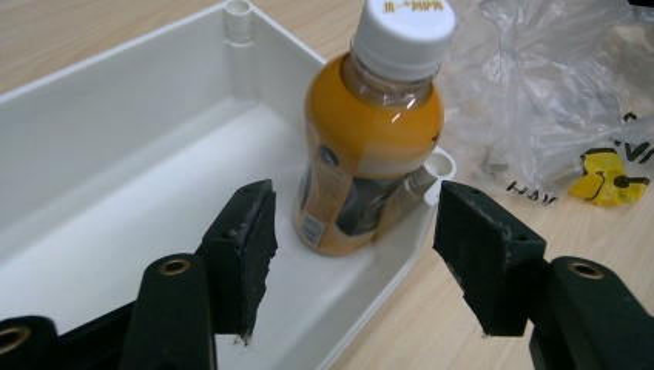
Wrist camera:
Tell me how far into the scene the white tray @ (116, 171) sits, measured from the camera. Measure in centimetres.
24.0
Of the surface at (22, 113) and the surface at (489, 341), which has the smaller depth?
surface at (22, 113)
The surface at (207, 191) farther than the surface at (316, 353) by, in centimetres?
4.7
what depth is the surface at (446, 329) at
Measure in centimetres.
21.8
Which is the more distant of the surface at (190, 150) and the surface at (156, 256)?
surface at (190, 150)
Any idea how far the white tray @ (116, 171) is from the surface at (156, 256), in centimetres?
7.3
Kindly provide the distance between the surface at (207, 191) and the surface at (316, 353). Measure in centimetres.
13.3
